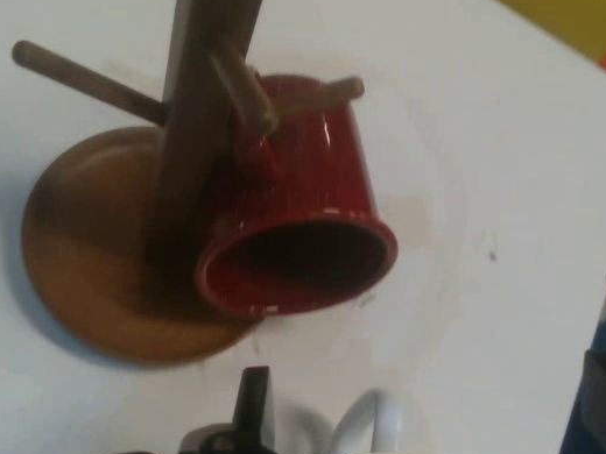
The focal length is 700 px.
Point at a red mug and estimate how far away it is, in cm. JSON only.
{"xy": [298, 241], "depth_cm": 39.8}
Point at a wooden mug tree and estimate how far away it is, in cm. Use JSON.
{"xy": [110, 243], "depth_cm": 39.4}
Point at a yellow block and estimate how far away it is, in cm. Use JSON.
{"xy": [589, 16], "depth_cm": 84.3}
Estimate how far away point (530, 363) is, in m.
0.465
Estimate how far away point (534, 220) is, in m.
0.516
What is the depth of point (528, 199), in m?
0.522
